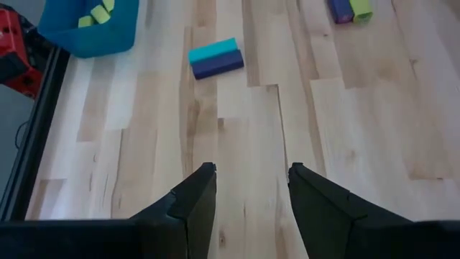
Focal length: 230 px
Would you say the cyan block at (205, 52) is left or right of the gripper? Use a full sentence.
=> The cyan block at (205, 52) lies to the gripper's left.
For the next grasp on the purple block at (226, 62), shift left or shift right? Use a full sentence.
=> Horizontally, the purple block at (226, 62) is offset from the gripper to the left.
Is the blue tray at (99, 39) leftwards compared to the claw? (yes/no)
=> Yes
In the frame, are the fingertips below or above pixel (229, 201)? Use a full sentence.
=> In the frame, the fingertips are above pixel (229, 201).
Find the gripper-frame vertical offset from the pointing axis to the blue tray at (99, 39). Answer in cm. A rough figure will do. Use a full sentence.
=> The TCP, moving up or down in the tool frame to center on the blue tray at (99, 39), needs to go 7 cm up.
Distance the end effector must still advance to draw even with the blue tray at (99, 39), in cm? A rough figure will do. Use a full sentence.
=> The blue tray at (99, 39) lies ahead of the gripper tips, along the gripper axis, by 30 cm.
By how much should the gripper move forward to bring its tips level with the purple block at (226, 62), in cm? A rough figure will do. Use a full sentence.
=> The remaining forward travel before the fingers are even with the purple block at (226, 62) is 26 cm.
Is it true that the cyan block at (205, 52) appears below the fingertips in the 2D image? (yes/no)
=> No.
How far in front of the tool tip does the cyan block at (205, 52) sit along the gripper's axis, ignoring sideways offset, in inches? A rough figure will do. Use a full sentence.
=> The fingertips would draw even with the cyan block at (205, 52) after a forward move of 11 in.
